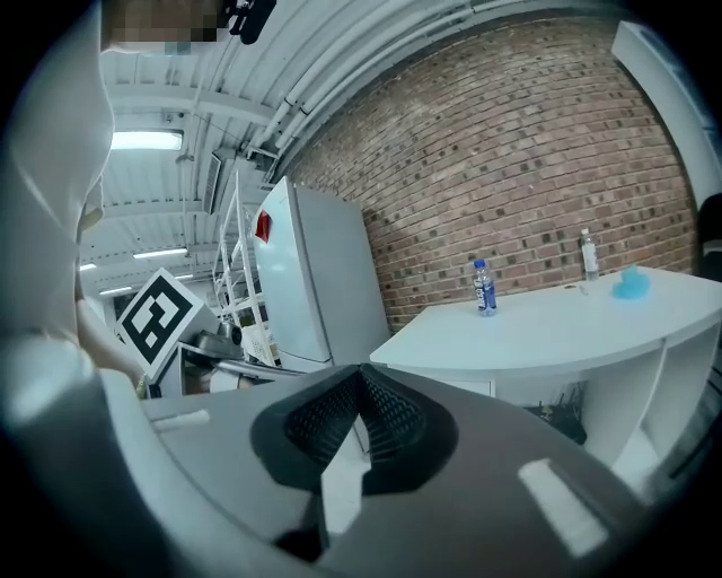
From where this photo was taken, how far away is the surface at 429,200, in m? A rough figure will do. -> 0.88 m or so.
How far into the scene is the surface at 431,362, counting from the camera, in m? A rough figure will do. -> 0.38 m from the camera.
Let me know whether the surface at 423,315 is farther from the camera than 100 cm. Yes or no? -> No
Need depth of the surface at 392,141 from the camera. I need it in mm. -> Approximately 946 mm.
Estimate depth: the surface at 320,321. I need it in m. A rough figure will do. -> I'd say 0.71 m.
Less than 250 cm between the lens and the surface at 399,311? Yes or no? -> Yes
